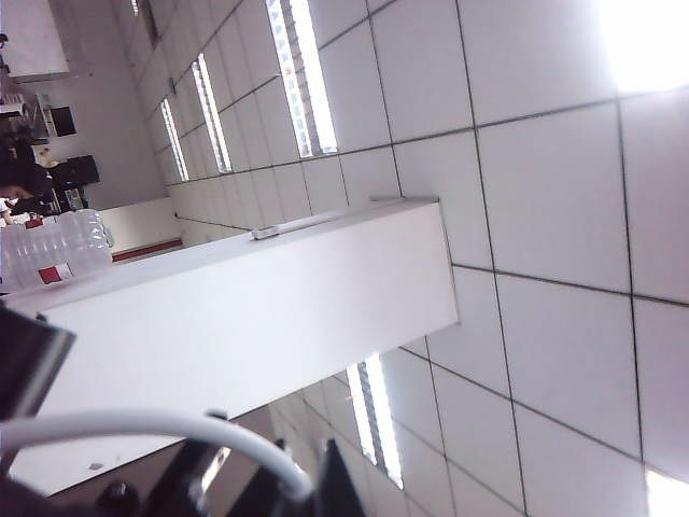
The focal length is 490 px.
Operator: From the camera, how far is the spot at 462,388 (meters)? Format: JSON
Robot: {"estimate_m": 2.30}
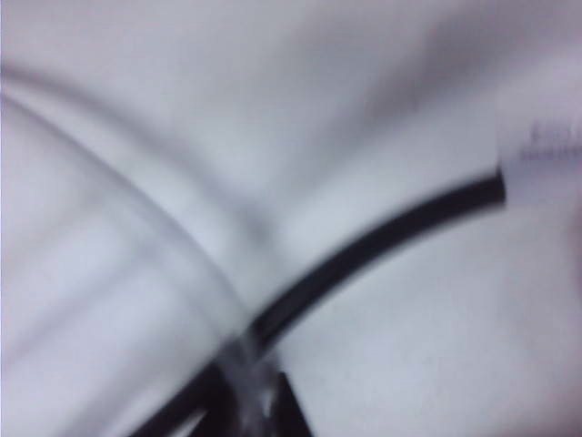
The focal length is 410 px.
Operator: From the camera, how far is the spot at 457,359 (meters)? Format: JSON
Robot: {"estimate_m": 0.11}
